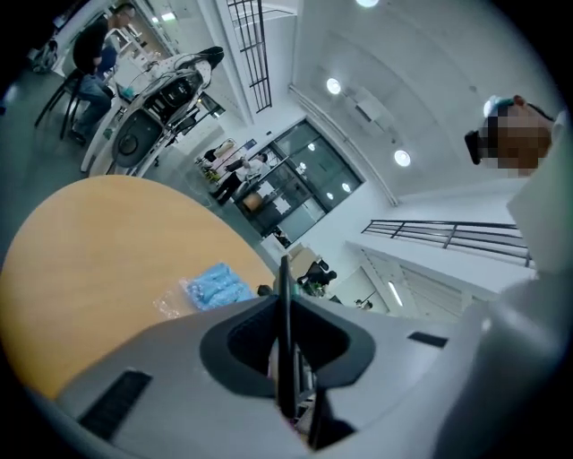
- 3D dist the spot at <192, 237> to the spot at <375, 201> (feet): 18.0
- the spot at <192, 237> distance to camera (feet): 1.4
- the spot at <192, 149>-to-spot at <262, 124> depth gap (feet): 1.8
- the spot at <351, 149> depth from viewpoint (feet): 13.6
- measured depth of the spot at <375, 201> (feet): 14.3
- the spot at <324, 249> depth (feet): 14.5
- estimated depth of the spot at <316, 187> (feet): 15.2
